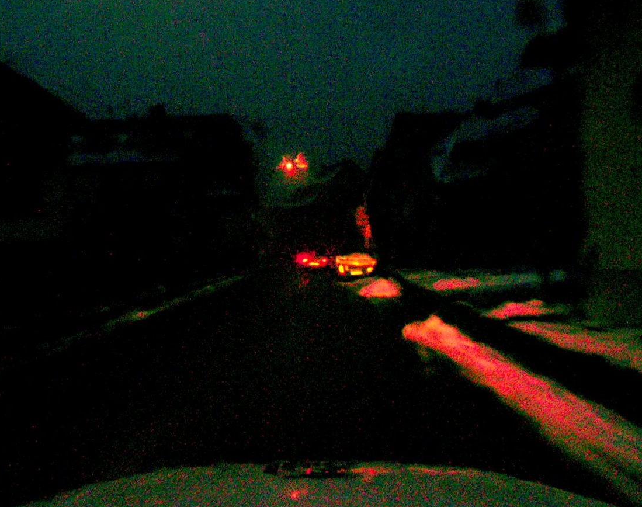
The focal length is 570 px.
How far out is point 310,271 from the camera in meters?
33.7

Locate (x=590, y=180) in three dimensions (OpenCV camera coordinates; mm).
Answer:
(4237, -1150, 9158)

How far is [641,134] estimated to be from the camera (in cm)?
805

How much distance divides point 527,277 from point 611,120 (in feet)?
31.2

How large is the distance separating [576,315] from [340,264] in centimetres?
1549

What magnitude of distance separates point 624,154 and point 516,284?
9.12 metres

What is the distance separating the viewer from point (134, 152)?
3537cm

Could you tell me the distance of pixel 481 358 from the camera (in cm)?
690

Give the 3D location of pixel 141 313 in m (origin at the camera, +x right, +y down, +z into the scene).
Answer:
(-4.00, 1.31, 12.33)

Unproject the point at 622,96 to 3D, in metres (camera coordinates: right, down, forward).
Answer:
(4.33, -2.26, 8.36)

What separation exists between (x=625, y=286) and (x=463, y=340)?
2.61 m

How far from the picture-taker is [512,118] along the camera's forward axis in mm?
26510

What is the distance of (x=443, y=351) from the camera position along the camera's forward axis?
8020 millimetres

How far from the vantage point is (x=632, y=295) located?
8.48 m

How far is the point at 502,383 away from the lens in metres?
5.94

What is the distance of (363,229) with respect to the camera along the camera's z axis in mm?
48122

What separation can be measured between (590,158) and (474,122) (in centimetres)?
2201
